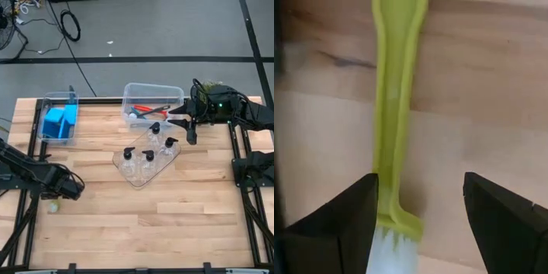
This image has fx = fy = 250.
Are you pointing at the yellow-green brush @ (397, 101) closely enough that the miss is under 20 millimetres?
no

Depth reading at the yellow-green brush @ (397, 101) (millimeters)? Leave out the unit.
112

